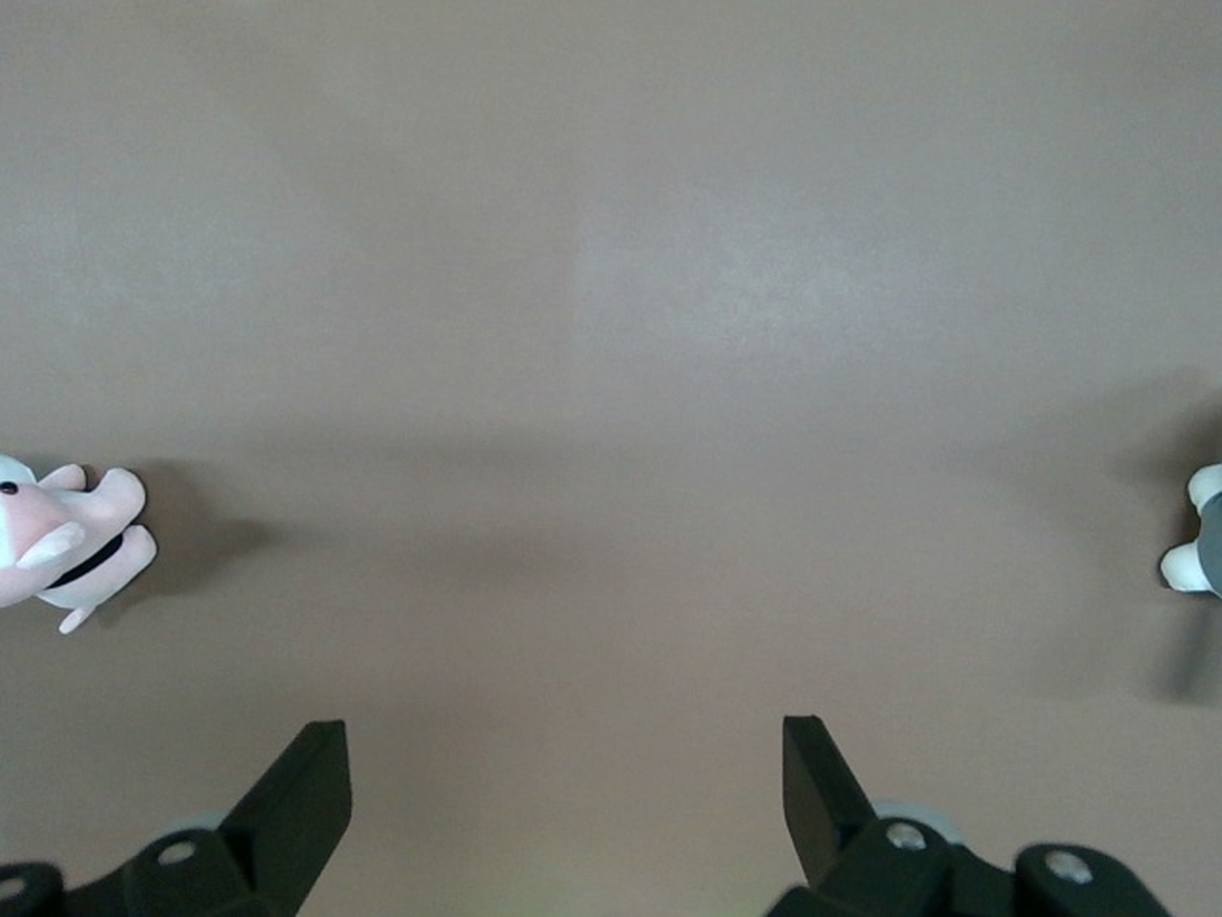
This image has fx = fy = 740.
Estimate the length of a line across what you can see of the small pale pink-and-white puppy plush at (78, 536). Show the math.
Physical size: about 13.7 cm
Endpoints: (78, 467), (78, 625)
Apparent size = 625 - 467 = 158 px
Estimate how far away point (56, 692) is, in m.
0.68
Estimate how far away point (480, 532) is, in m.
0.65
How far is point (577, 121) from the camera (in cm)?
59.8
